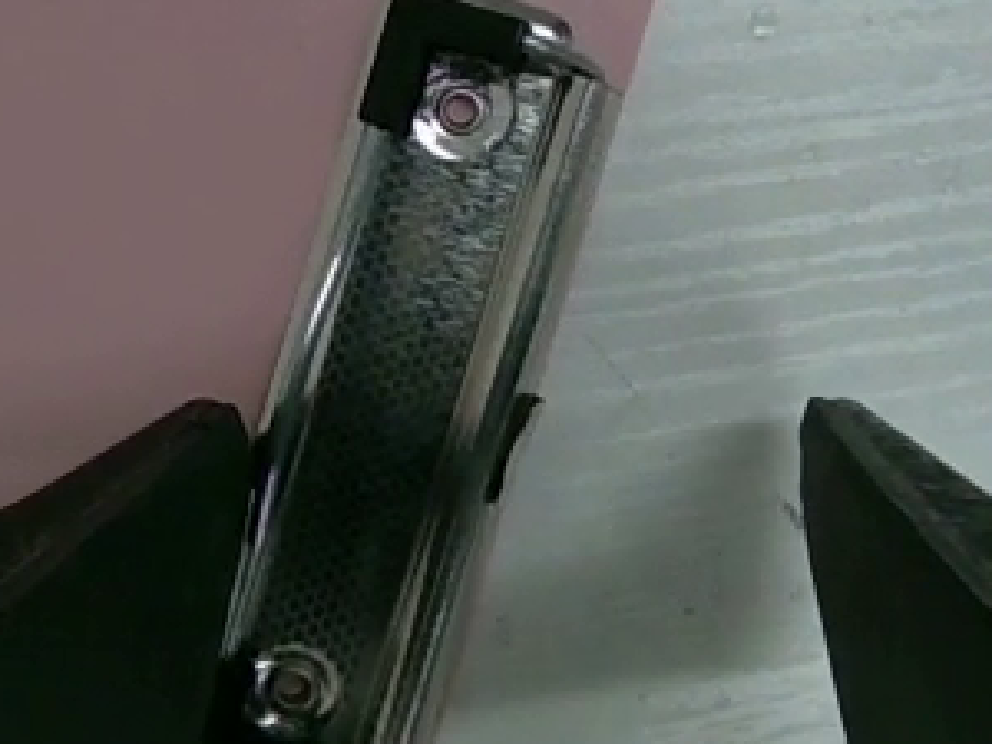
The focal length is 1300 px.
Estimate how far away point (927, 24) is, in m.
0.157
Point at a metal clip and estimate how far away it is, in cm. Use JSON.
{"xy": [431, 372], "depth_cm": 15.3}
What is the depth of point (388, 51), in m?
0.148
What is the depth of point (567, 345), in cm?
15.6
